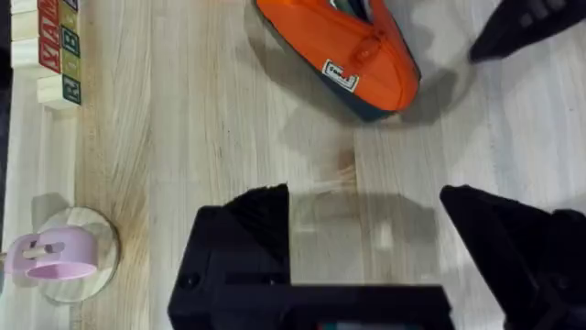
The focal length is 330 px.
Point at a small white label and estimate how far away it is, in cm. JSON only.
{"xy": [332, 70], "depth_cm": 32.4}
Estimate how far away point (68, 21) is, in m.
0.393
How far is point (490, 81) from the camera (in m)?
0.350
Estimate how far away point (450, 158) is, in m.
0.344
